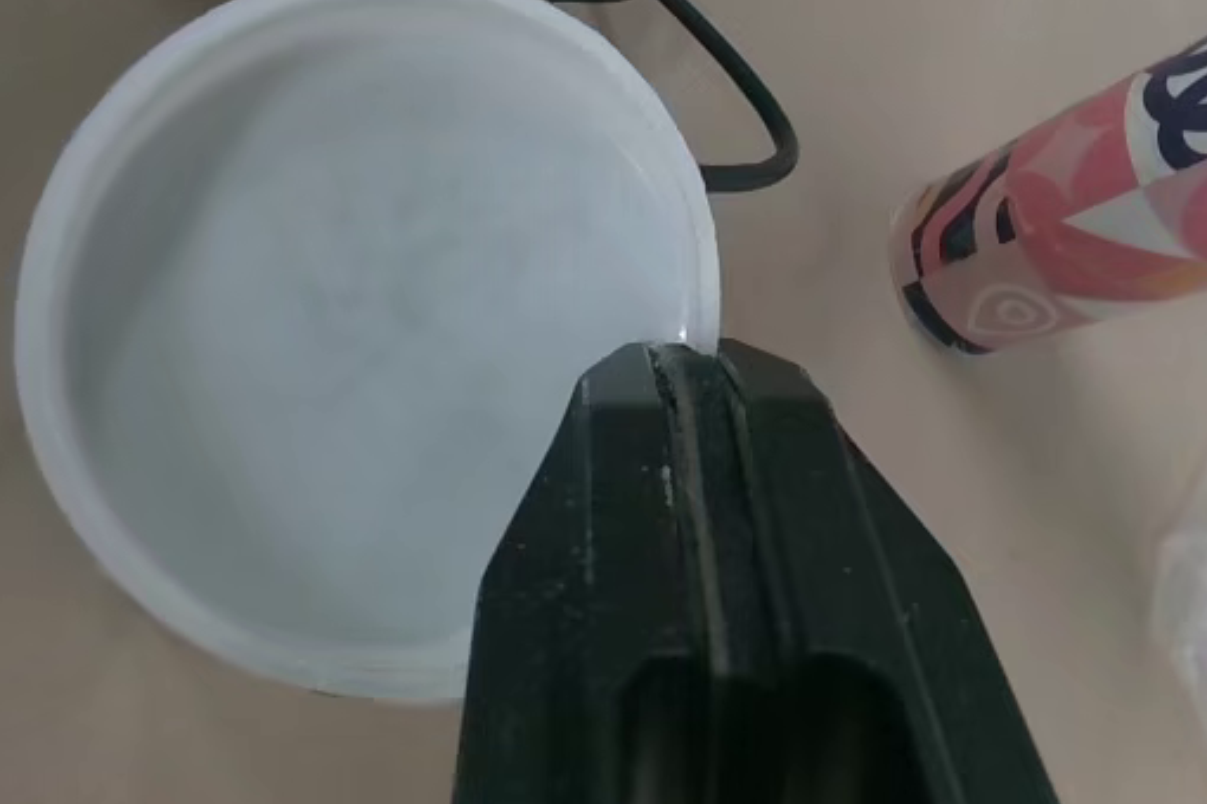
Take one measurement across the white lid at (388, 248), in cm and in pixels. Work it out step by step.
Physical size ≈ 7.3 cm
Edge pixels: (135, 594), (560, 14)
Size in the image = sqrt((560 - 135)^2 + (594 - 14)^2) = 719 px
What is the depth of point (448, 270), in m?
0.110
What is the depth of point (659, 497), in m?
0.065
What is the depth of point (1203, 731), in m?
0.332
